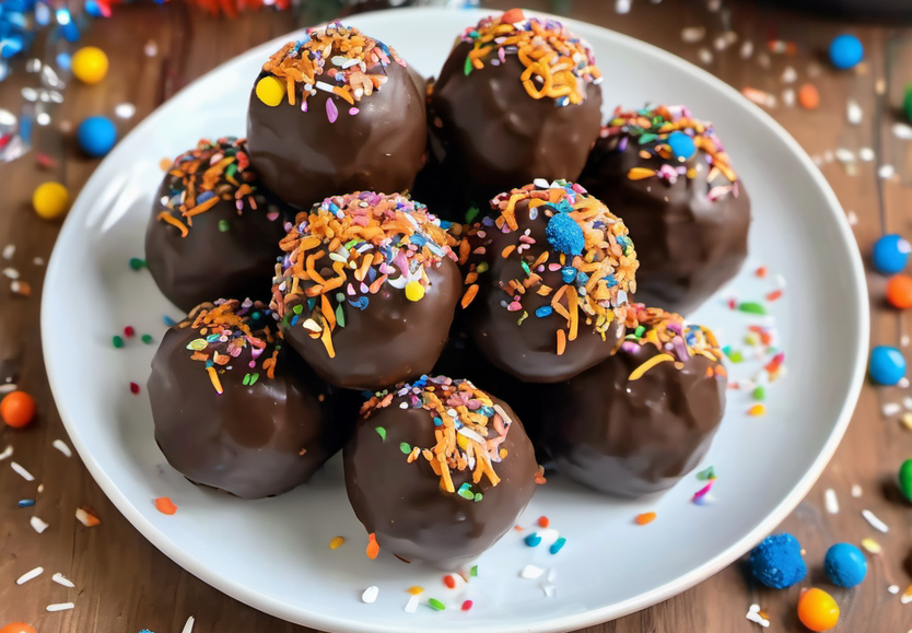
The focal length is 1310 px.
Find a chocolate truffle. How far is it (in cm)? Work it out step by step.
Position in the image: (671, 202)
Edge pixels: (636, 113), (706, 296)
Apparent size = √((706 - 636)² + (296 - 113)²) = 196 px
Actual size ≈ 4.3 cm
Distance = focal length · actual size / apparent size = 1310 · 4.3 / 196 = 28.7 cm
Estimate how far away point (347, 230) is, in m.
0.25
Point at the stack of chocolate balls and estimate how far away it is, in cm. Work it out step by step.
Position in the image: (443, 285)
Edge pixels: (167, 333), (745, 250)
Apparent size = √((745 - 167)² + (333 - 250)²) = 584 px
Actual size ≈ 11.8 cm
Distance = focal length · actual size / apparent size = 1310 · 11.8 / 584 = 26.5 cm
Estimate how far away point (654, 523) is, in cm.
28.1
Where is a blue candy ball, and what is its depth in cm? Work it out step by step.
Position in the image: (778, 561)
Edge pixels: (750, 557), (806, 566)
Apparent size = √((806 - 750)² + (566 - 557)²) = 57 px
Actual size ≈ 1.2 cm
Distance = focal length · actual size / apparent size = 1310 · 1.2 / 57 = 27.6 cm
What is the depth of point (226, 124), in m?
0.33
